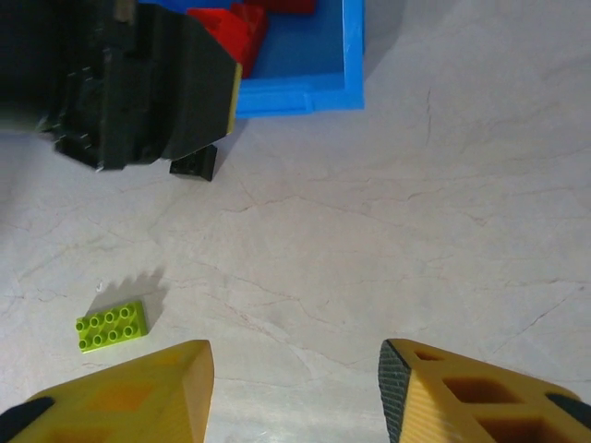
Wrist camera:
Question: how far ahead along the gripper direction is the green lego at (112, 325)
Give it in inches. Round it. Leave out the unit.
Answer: 7

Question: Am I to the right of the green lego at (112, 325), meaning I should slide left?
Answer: yep

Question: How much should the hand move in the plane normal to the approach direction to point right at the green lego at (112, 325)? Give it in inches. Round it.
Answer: 6 left; 6 down

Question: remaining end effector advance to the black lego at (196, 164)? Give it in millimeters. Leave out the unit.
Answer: 227

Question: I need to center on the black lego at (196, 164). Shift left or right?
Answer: left

